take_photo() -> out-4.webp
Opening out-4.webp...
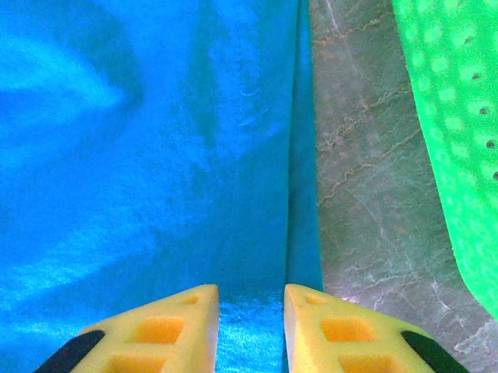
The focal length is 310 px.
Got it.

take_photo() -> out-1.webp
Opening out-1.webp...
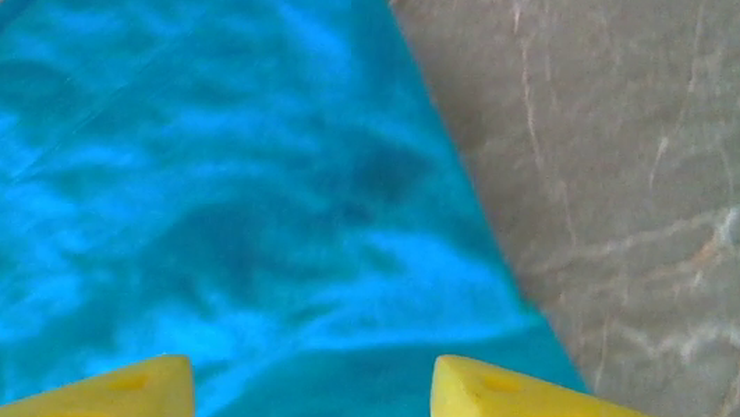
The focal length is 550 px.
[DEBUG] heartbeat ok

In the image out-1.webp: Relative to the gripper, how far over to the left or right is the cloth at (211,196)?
It comes to 0.8 inches to the left.
